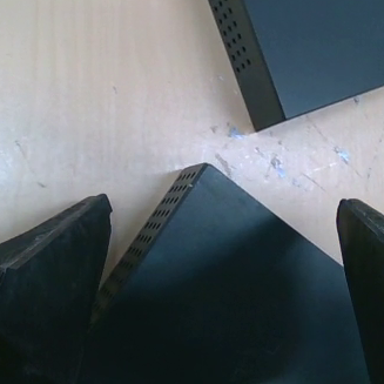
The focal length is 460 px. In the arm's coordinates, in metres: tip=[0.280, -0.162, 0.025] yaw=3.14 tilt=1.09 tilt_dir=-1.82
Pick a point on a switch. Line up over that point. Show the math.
Switch: at (230, 329)
Going straight down, the gripper lands at: (225, 207)
Offset right in the picture ≈ 0.002 m
Offset up in the picture ≈ -0.038 m
Picture right, in the arm's axes = (cos(yaw), sin(yaw)) = (cos(3.14), sin(3.14)) = (-1.000, 0.002)
Picture up, in the arm's axes = (-sin(yaw), cos(yaw)) = (-0.002, -1.000)
Move = offset right · picture right + offset up · picture up = 0.002 · (-1.000, 0.002) + (-0.038) · (-0.002, -1.000) = (-0.002, 0.038) m
Target = tip + move = (0.280, -0.162) + (-0.002, 0.038) = (0.278, -0.124) m
Length of the move = √((-0.002)² + 0.038²) = 0.038 m
Lined up to begin with (within 0.02 m)? 0.038 ≥ 0.02, so no
